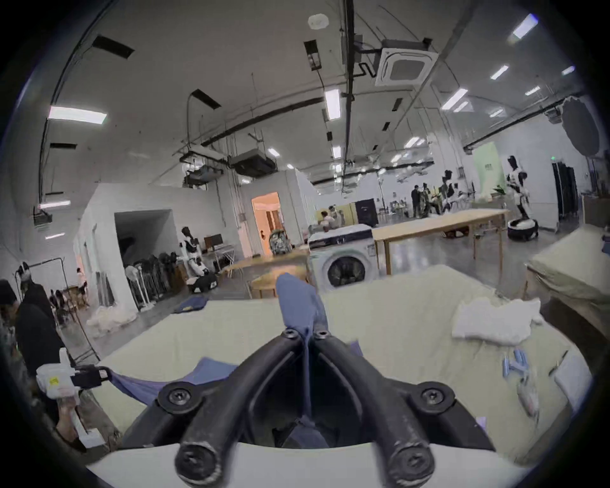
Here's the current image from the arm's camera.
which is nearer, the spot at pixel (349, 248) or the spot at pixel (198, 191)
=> spot at pixel (349, 248)
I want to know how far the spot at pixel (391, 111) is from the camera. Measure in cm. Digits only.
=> 607
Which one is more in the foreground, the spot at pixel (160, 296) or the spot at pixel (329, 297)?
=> spot at pixel (329, 297)
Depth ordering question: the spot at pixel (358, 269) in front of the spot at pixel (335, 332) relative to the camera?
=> no
